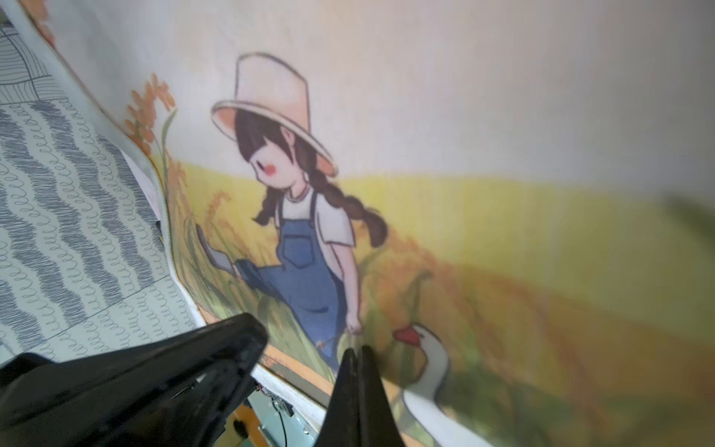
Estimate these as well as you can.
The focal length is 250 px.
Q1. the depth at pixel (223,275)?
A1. 13.2 cm

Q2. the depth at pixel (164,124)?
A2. 10.1 cm

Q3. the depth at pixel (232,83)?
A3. 7.1 cm

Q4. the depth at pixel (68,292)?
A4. 45.6 cm

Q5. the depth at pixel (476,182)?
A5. 4.9 cm

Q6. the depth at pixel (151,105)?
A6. 10.1 cm

